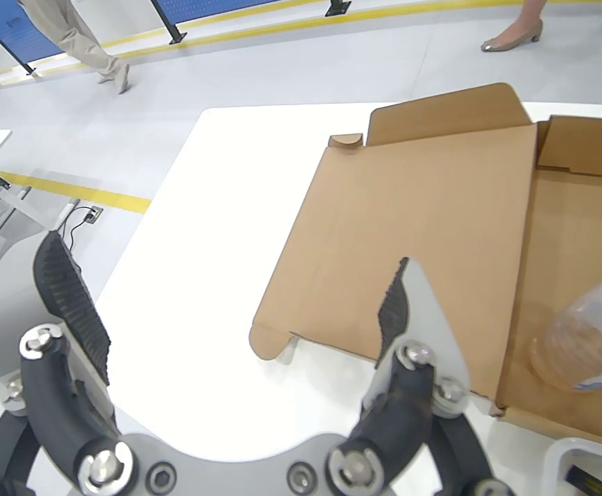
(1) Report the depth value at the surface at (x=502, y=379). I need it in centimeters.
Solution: 35.9 cm
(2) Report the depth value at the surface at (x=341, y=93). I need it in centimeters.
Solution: 178.5 cm
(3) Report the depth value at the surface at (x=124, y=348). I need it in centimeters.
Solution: 48.9 cm
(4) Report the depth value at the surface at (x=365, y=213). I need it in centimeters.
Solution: 46.3 cm
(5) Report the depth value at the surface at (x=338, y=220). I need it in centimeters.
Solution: 47.6 cm
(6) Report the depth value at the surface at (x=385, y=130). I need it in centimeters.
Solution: 48.9 cm
